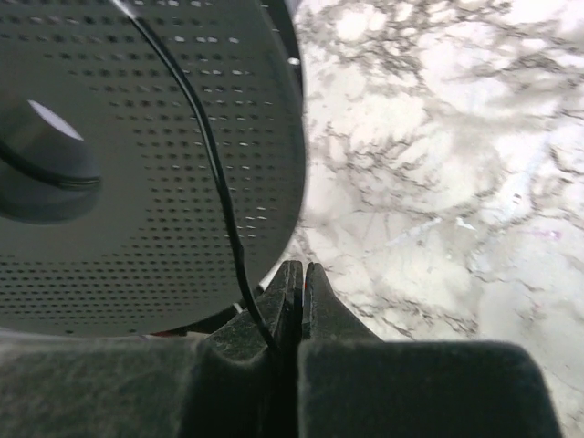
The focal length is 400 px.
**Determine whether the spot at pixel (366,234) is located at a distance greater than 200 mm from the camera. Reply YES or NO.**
YES

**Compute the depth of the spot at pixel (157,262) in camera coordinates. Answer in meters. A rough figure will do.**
0.16 m

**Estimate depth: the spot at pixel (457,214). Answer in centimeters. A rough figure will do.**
30 cm

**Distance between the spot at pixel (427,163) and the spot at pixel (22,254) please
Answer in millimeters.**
292 mm

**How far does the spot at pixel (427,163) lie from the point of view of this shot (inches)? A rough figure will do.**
13 in

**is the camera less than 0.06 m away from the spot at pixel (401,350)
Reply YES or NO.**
YES

